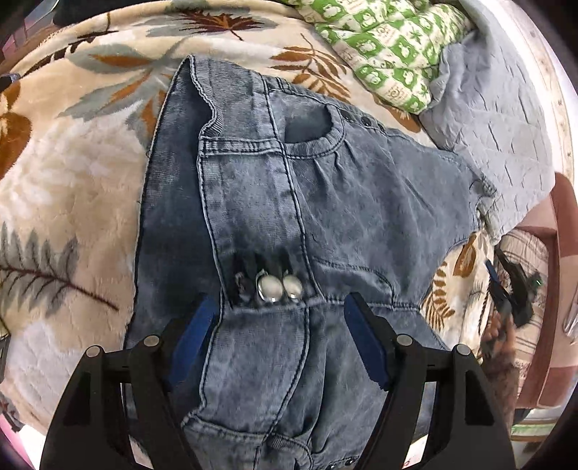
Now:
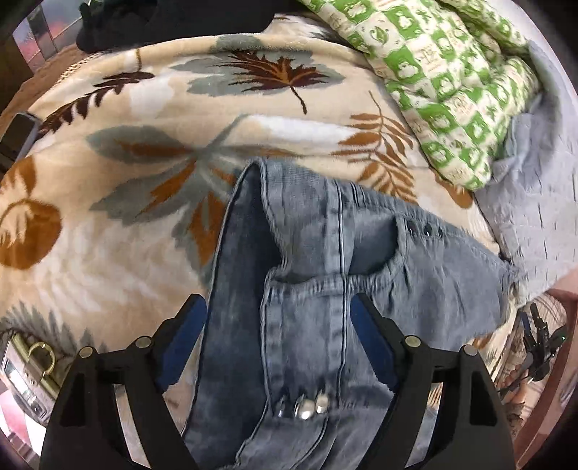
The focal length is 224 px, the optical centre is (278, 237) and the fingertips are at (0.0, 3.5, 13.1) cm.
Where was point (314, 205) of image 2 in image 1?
[240, 87]
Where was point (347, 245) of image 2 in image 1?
[278, 117]
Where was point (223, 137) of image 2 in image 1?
[173, 50]
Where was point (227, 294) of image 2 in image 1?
[166, 159]
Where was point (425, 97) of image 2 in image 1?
[350, 31]
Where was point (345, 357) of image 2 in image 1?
[304, 222]
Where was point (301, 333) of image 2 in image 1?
[245, 190]
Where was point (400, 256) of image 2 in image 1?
[338, 131]
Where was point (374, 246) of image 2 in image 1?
[308, 125]
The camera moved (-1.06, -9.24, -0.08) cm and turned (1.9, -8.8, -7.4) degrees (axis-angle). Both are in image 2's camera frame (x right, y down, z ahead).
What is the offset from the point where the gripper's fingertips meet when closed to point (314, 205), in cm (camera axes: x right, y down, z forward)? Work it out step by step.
In image 1: (240, 87)
Lens distortion: too large to triangulate
Depth ≈ 15.5 cm
Right of the camera = (x - centre x) × depth / focal length = (314 - 278) × 15.5 / 224 = 2.5 cm
Down from the camera = (y - centre y) × depth / focal length = (205 - 237) × 15.5 / 224 = -2.2 cm
Offset = (right, down, depth) - fingertips = (2.5, -2.2, 15.5) - (0.0, 3.5, 13.1) = (2.5, -5.7, 2.4) cm
Between the fingers? no
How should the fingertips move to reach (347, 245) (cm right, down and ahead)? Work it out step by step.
In image 1: (278, 117)
Lens distortion: too large to triangulate
Depth ≈ 16.5 cm
Right of the camera ≈ 5.3 cm
Down from the camera ≈ 0.6 cm
Offset = (right, down, depth) - fingertips = (5.3, 0.6, 16.5) - (0.0, 3.5, 13.1) = (5.3, -2.9, 3.4) cm
Between the fingers? no
